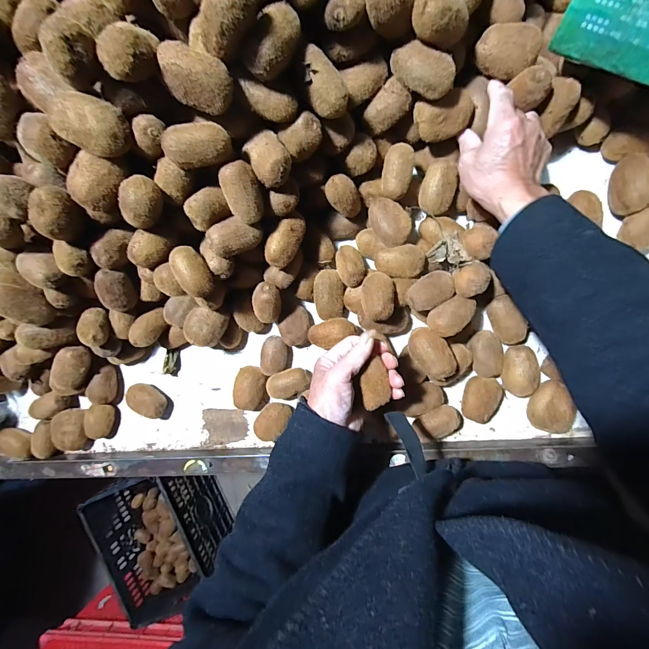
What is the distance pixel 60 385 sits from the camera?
1.693 feet

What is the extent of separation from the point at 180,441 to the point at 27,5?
1.847 ft

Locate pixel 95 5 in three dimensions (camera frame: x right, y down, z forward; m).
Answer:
(-0.218, -0.303, 0.308)

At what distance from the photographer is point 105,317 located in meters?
0.464

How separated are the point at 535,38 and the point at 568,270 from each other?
0.258m

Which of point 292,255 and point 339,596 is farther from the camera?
point 292,255

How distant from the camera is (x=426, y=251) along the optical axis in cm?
44.3

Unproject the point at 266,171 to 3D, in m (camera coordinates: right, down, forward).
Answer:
(-0.061, -0.162, 0.342)

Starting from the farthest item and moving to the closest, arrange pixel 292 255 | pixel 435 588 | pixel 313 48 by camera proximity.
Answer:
pixel 292 255
pixel 313 48
pixel 435 588

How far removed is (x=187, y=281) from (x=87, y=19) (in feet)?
0.830

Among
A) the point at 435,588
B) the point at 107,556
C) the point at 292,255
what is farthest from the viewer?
the point at 107,556

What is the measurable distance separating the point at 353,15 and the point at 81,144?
0.936 feet

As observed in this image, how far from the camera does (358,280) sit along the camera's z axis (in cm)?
44.4

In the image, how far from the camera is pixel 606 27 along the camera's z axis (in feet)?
0.987

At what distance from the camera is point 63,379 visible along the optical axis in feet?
1.682

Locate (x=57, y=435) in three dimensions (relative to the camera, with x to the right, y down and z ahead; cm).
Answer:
(-45.0, 18.7, 54.6)

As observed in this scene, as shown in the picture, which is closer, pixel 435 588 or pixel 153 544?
pixel 435 588

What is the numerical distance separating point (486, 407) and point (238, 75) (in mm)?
479

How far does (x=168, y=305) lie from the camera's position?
0.472 metres

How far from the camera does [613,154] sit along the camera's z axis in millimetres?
418

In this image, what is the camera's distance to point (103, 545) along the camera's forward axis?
1.214 metres

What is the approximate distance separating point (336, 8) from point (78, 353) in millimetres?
552

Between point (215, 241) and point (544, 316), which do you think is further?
point (215, 241)
